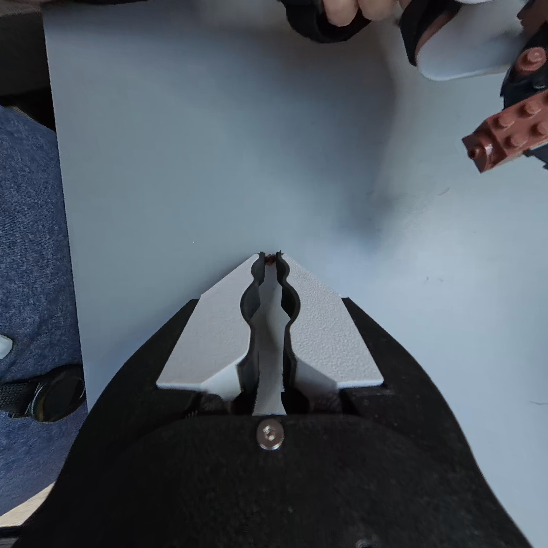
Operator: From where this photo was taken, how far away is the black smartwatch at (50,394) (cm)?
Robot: 13.8 cm
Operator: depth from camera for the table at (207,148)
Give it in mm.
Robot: 165 mm
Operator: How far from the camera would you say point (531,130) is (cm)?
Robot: 7.8 cm
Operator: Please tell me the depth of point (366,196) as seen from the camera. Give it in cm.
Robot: 16.1 cm
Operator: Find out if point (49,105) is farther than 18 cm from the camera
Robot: yes
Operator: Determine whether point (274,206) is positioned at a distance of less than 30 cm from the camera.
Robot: yes
